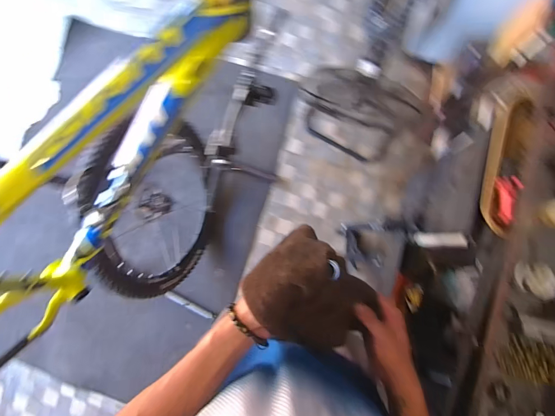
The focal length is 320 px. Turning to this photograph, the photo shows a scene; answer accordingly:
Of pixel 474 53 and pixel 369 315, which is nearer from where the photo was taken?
pixel 369 315

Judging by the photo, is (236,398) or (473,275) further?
(473,275)

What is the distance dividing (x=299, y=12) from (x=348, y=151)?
2.723 ft

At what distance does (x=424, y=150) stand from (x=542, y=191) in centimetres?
91.1

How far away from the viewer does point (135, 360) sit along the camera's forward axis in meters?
1.53

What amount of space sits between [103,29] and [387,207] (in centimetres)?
183.0

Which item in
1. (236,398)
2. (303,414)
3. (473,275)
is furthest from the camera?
(473,275)

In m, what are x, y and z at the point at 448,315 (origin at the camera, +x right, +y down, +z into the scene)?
(0.451, 0.285, 0.841)

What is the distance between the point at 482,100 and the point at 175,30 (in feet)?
3.57

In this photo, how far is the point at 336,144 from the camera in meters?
1.63

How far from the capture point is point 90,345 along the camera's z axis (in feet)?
5.07

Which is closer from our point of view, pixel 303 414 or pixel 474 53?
pixel 303 414

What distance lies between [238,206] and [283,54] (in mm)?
862

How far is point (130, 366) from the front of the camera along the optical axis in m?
1.53

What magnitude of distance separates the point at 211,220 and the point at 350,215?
2.243ft

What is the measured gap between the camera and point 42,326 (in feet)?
2.30

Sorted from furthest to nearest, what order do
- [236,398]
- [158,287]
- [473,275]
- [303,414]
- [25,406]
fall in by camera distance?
[25,406] > [158,287] > [473,275] > [236,398] > [303,414]

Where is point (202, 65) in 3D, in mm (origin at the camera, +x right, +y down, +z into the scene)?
(-113, -214, 479)

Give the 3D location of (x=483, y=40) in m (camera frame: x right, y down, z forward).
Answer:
(0.800, -0.650, 1.237)

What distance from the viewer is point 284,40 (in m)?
1.68

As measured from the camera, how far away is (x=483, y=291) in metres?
0.68

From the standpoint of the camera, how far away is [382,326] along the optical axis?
47.1 cm

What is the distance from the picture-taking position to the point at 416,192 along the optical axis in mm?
1385
